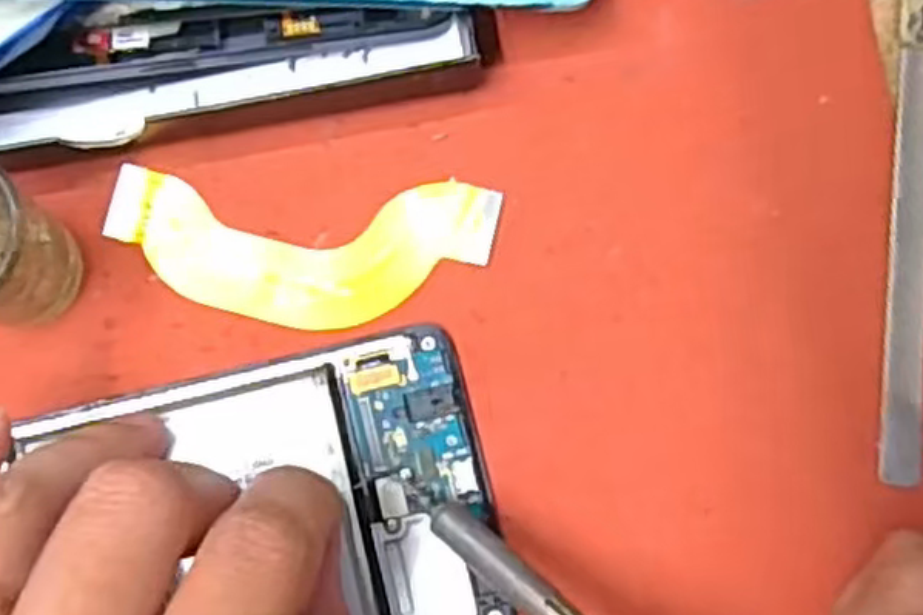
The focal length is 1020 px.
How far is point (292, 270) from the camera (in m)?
0.24
